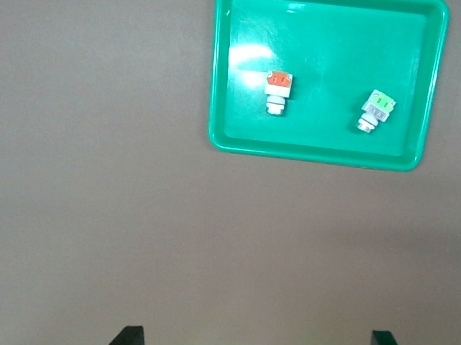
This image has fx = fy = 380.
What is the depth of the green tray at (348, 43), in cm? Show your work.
Physical size ≈ 33.3 cm
Edges: (213, 63), (435, 84)
Size in the image = √((435 − 213)² + (84 − 63)²) = 223 px
Distance = focal length × physical size / size in the image = 380 × 33.3 / 223 = 56.7 cm
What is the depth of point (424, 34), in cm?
56.9
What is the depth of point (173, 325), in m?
0.721
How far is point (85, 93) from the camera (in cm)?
61.6
